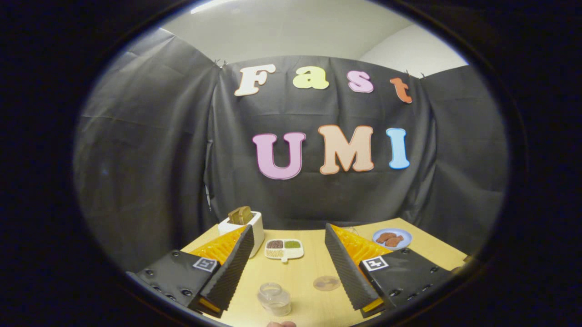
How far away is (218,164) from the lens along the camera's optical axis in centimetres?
78.4

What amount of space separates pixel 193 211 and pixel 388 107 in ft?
4.706

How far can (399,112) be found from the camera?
0.820 meters

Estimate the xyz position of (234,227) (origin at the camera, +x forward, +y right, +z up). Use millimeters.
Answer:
(420, -197, -218)

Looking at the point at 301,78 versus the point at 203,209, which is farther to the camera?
the point at 301,78

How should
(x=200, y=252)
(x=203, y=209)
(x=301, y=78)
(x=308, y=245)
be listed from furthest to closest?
1. (x=301, y=78)
2. (x=203, y=209)
3. (x=308, y=245)
4. (x=200, y=252)

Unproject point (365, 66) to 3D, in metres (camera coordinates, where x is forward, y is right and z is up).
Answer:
(0.813, 0.565, 0.953)

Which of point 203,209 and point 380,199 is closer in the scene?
point 203,209

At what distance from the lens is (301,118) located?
2.666ft

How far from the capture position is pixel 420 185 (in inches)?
32.97

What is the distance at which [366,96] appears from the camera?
2.672 feet

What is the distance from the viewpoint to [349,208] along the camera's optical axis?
83.3 cm

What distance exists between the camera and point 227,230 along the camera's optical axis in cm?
40.3

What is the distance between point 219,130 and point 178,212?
0.578m

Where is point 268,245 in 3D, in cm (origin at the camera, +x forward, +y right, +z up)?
(52.0, -10.9, -35.2)

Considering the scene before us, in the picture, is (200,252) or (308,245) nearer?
(200,252)

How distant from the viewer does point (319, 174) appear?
82.4 cm

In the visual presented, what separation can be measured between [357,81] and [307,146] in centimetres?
68.0

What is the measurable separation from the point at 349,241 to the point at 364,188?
0.817 meters

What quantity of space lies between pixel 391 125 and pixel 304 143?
63.2cm

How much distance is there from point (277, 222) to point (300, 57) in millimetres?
1326

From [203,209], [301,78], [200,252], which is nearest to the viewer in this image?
[200,252]

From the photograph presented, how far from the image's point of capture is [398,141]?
82.2 cm
